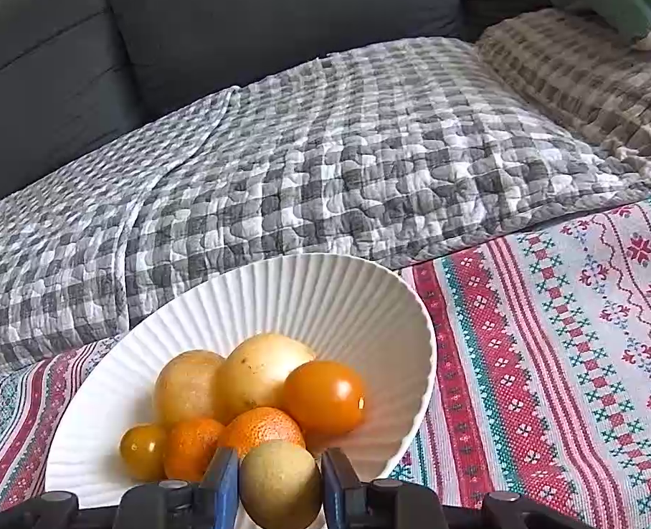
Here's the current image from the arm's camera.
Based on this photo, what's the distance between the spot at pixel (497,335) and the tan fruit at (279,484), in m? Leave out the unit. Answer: 0.180
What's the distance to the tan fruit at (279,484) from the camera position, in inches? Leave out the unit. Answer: 4.8
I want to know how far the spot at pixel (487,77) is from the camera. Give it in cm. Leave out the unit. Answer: 54.3
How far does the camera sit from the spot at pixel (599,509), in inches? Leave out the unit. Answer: 6.4
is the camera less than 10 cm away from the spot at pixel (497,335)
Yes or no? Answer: no
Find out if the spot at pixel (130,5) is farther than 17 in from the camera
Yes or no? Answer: yes
